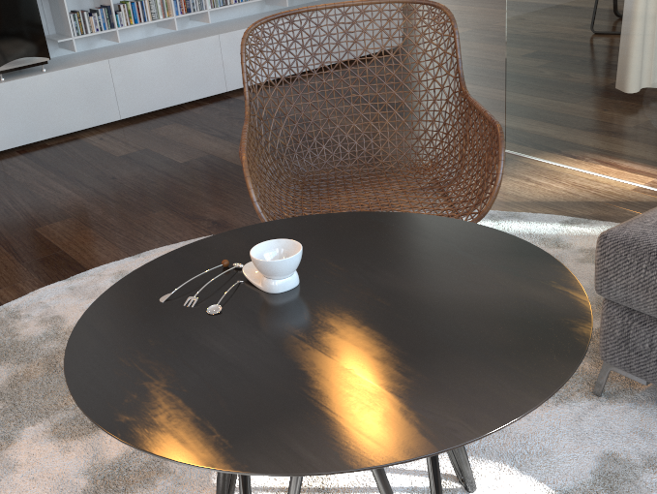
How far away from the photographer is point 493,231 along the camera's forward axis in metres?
1.63

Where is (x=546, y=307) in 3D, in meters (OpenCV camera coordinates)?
(0.34, 0.10, 1.35)

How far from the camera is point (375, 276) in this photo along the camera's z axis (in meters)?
1.50

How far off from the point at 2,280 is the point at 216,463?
198 centimetres

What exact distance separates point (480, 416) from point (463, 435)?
0.05m

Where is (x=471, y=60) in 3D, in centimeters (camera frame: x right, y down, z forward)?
(82, -106, 502)

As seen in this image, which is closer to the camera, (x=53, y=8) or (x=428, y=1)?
(x=428, y=1)

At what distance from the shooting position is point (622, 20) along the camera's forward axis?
114 inches

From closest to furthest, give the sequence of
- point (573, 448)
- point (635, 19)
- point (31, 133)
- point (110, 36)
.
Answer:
point (573, 448) → point (635, 19) → point (31, 133) → point (110, 36)

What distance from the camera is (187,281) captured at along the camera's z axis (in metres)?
1.52

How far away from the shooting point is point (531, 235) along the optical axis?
2.71 metres

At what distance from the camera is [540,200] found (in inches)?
118

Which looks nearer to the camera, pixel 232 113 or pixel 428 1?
pixel 428 1

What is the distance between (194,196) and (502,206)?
3.91 feet

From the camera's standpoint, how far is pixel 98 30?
441 centimetres

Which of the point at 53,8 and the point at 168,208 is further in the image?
the point at 53,8

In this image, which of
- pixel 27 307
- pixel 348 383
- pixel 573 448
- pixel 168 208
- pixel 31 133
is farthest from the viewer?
pixel 31 133

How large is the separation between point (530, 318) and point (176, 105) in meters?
3.69

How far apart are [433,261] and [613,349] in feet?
1.78

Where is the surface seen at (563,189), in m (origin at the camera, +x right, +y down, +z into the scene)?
(0.84, -0.20, 3.08)

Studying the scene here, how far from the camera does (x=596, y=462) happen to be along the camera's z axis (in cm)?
169

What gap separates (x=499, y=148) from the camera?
2294mm

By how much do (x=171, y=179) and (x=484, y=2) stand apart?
3985 millimetres
